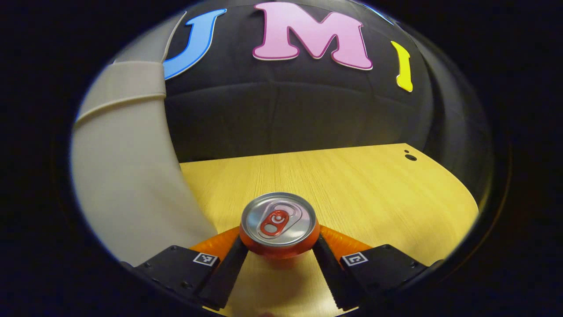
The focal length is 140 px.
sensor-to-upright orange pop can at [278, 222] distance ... 105mm.
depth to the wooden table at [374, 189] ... 280mm.
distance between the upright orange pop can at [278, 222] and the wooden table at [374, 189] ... 285mm.
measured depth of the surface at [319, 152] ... 468mm.
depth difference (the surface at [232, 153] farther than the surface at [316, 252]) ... 350mm.
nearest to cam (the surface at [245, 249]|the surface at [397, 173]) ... The surface at [245, 249].
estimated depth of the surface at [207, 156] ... 439mm.
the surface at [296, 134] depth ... 424mm.
